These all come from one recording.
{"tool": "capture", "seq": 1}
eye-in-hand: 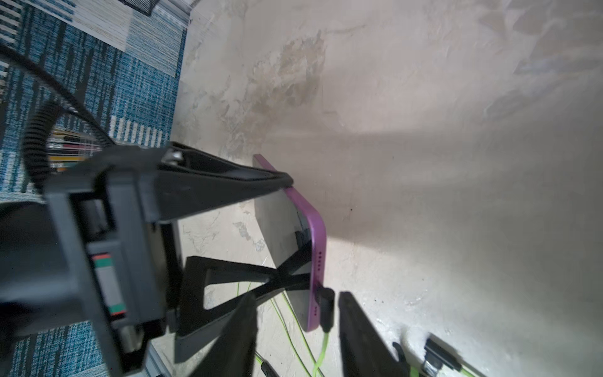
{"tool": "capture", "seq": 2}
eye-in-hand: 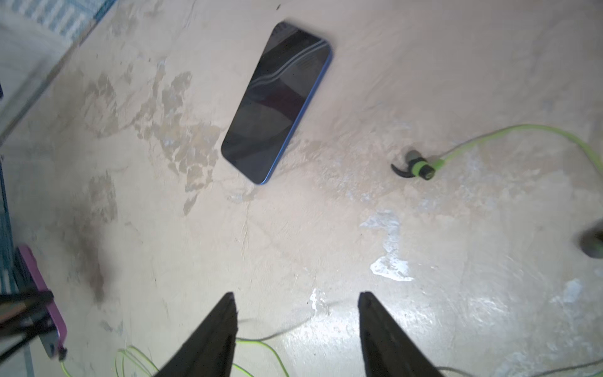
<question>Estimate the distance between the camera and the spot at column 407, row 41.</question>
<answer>18.2 centimetres.</answer>
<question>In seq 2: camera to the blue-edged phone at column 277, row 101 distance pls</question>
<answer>22.5 centimetres.</answer>
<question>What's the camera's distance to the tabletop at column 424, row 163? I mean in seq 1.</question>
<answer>15.9 centimetres.</answer>
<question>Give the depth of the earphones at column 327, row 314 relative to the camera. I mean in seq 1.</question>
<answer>10.8 centimetres.</answer>
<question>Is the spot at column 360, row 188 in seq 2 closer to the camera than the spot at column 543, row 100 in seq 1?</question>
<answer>No.</answer>
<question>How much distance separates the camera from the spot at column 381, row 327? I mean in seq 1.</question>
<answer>16.4 centimetres.</answer>
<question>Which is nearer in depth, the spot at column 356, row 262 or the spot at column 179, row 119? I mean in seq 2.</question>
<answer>The spot at column 356, row 262.</answer>
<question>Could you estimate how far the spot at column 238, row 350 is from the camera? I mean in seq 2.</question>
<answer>25.3 centimetres.</answer>
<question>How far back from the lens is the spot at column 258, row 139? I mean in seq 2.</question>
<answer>23.2 centimetres.</answer>
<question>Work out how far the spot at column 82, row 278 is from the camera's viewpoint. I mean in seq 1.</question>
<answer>8.5 centimetres.</answer>
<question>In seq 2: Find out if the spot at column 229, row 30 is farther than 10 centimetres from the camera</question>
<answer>Yes.</answer>
